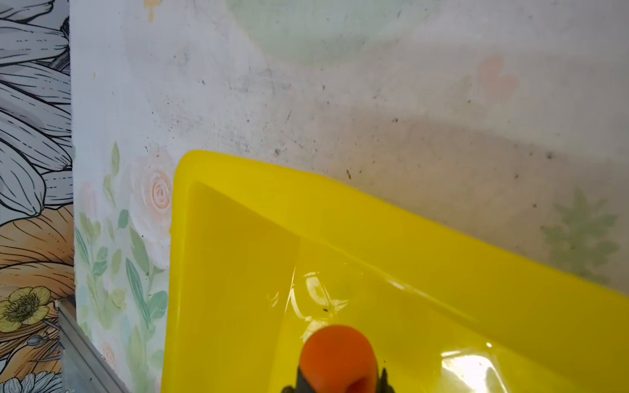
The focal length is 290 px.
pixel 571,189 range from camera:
9.9 cm
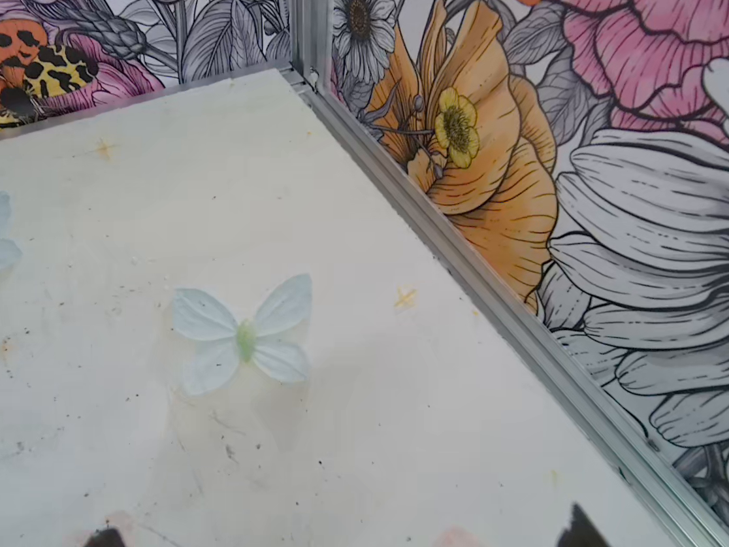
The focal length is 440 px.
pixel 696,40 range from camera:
24.0 cm
